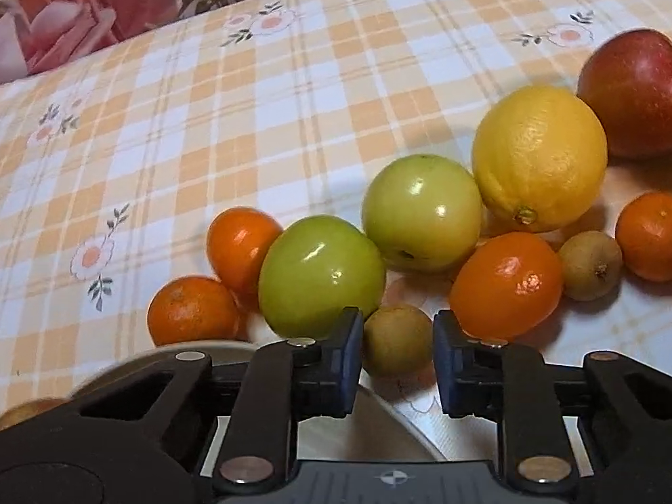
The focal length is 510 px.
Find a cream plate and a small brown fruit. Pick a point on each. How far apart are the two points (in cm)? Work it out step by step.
Cream plate: pixel (332, 432), depth ≈ 15.6 cm
Small brown fruit: pixel (397, 339), depth ≈ 16.7 cm
Offset in the image plane ≈ 3.8 cm
Depth offset = 16.7 - 15.6 = 1.1 cm
Total distance = √(offset in the image plane² + depth offset²) = √(3.8² + 1.1²) = 4.0 cm
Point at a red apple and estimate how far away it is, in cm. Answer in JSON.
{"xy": [641, 95], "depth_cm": 19.4}
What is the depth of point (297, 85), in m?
0.31
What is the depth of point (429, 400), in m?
0.17
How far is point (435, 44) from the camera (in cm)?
32.1
